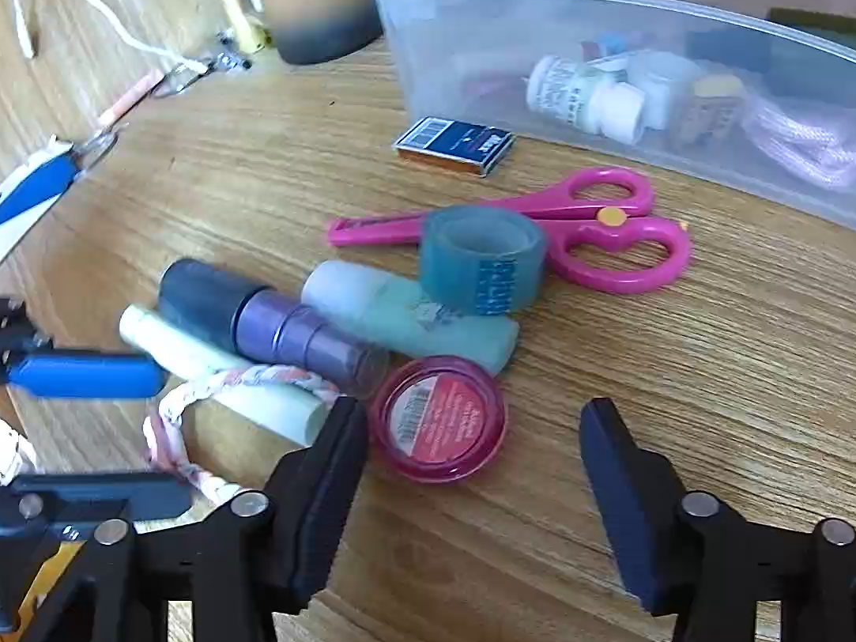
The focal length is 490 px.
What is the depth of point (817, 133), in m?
0.136
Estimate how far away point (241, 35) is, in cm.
35.9
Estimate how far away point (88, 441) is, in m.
0.139
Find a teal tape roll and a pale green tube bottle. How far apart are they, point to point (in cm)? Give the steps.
Teal tape roll: at (484, 260), depth ≈ 13.3 cm
Pale green tube bottle: at (417, 319), depth ≈ 14.1 cm
Offset across the image ≈ 2.5 cm
Depth offset = 14.1 − 13.3 = 0.8 cm
Straight-line distance = √(offset across the image² + depth offset²) = √(2.5² + 0.8²) = 2.6 cm
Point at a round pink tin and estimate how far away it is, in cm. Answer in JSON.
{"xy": [439, 420], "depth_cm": 12.2}
